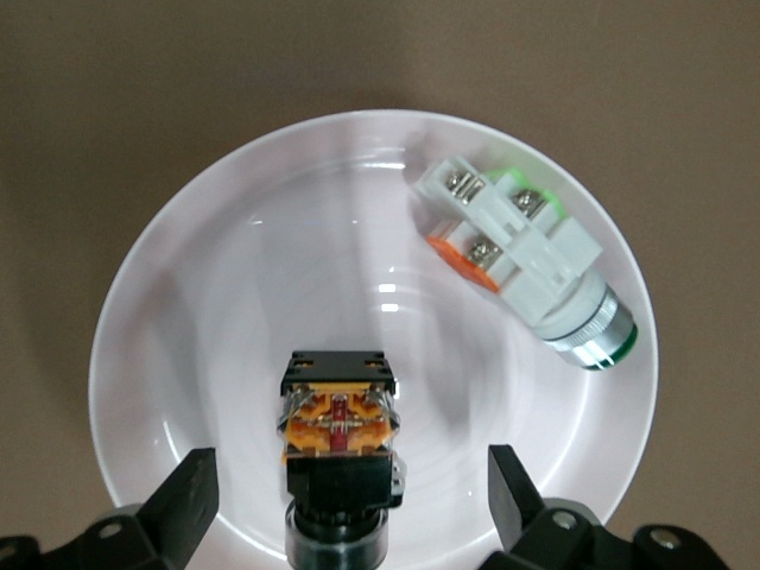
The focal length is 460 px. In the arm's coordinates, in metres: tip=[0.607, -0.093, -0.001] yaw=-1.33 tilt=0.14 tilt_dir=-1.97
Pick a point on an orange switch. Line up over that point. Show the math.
Orange switch: pixel (337, 435)
Where the gripper would land: (352, 454)
Gap right in the image: about -0.005 m
Gap up in the image: about 0.021 m
Image right, in the arm's axes = (cos(yaw), sin(yaw)) = (cos(-1.33), sin(-1.33)) = (0.238, -0.971)
Image up, in the arm's axes = (-sin(yaw), cos(yaw)) = (0.971, 0.238)
Move = gap right * image right + gap up * image up = -0.005 * (0.238, -0.971) + 0.021 * (0.971, 0.238) = (0.019, 0.010) m
Target = tip + move = (0.607, -0.093) + (0.019, 0.010) = (0.626, -0.083) m
Distance to move = sqrt(0.019^2 + 0.010^2) = 0.021 m
Already lined up (within 0.02 m)? 0.021 >= 0.02, so no
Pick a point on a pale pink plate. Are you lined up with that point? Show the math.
Pale pink plate: pixel (179, 261)
Where the gripper would land: (352, 454)
Gap right in the image: about -0.051 m
Gap up in the image: about 0.071 m
Image right, in the arm's axes = (cos(yaw), sin(yaw)) = (cos(-1.33), sin(-1.33)) = (0.238, -0.971)
Image up, in the arm's axes = (-sin(yaw), cos(yaw)) = (0.971, 0.238)
Move = gap right * image right + gap up * image up = -0.051 * (0.238, -0.971) + 0.071 * (0.971, 0.238) = (0.057, 0.066) m
Target = tip + move = (0.607, -0.093) + (0.057, 0.066) = (0.664, -0.027) m
Distance to move = sqrt(0.057^2 + 0.066^2) = 0.087 m
Lined up (within 0.02 m)? 0.087 >= 0.02, so no
